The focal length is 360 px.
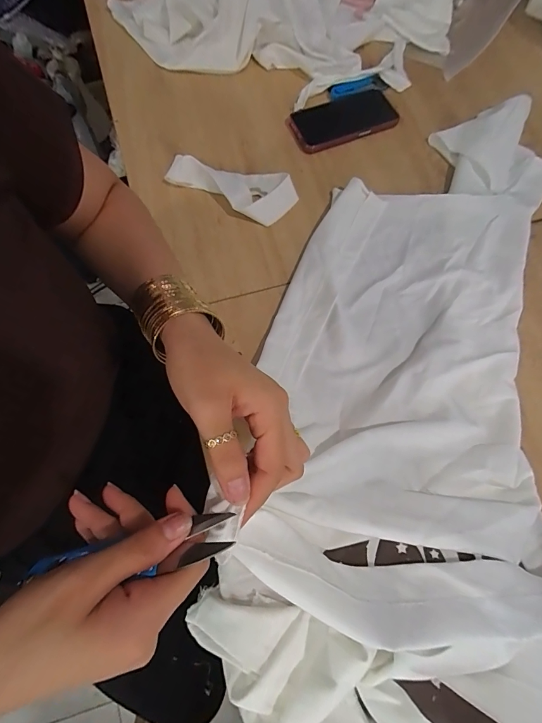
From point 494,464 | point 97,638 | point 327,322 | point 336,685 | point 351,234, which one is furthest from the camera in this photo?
point 351,234

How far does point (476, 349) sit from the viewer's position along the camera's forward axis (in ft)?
1.460

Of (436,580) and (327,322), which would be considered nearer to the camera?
(436,580)

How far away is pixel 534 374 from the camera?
46.0 centimetres

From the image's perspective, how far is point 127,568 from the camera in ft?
0.558

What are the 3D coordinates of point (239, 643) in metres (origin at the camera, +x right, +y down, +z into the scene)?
(-0.031, 0.277, 0.342)

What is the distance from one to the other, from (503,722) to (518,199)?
595 millimetres

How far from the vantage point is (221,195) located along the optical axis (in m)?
0.534

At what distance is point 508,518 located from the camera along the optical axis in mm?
345

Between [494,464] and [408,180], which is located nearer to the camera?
[494,464]

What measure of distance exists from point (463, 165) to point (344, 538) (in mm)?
552

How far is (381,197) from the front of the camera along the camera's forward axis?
1.763 ft

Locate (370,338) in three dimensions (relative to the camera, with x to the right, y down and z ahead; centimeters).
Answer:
(12.8, -2.8, 46.9)

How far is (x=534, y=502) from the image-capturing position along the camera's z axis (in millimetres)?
377

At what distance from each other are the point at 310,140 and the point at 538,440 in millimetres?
523

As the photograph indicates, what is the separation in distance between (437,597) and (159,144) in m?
0.666

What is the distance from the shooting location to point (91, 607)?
6.24 inches

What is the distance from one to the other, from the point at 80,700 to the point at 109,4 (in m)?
1.560

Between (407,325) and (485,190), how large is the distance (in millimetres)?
254

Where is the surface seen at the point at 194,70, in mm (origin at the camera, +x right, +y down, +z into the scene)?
(-126, -478, 616)

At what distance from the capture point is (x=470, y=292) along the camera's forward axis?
0.482 metres

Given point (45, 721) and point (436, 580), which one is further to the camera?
point (45, 721)

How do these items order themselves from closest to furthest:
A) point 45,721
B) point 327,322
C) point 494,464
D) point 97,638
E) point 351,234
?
1. point 97,638
2. point 494,464
3. point 327,322
4. point 351,234
5. point 45,721
